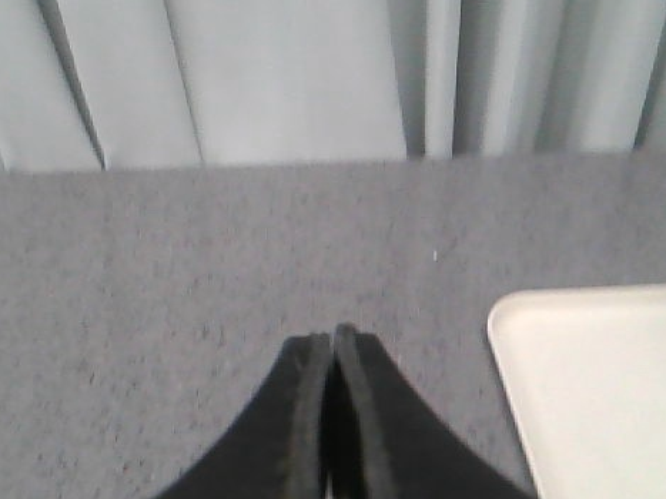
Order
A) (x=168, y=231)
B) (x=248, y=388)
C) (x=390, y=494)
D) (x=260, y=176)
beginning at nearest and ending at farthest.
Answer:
1. (x=390, y=494)
2. (x=248, y=388)
3. (x=168, y=231)
4. (x=260, y=176)

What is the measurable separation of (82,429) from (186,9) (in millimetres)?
341

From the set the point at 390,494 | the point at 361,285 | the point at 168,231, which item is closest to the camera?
the point at 390,494

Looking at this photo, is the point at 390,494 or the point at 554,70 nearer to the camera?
the point at 390,494

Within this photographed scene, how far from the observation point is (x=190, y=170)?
2.099ft

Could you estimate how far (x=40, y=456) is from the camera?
40.3cm

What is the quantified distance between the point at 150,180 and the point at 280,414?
566mm

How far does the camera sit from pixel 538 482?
14.66 inches

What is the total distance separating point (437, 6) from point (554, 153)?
18.2 centimetres

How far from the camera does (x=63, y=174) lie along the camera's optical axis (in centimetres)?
63.6

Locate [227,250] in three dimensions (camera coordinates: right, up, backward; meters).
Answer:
(-0.083, 0.000, -0.547)

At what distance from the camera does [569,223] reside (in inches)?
22.31

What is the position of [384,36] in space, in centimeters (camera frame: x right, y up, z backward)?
(4.3, 18.0, -58.4)

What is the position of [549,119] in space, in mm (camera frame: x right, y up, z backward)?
(211, 127, -680)

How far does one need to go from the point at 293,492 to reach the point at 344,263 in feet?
1.513

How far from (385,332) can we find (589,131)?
1.062ft

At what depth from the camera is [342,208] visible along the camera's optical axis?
589mm

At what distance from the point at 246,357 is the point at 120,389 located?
3.13 inches

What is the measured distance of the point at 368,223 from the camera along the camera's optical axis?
573 millimetres

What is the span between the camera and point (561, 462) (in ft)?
1.285

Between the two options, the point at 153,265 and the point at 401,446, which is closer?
the point at 401,446

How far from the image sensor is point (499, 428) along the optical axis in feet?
1.351

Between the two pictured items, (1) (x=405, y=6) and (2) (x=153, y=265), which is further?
(1) (x=405, y=6)
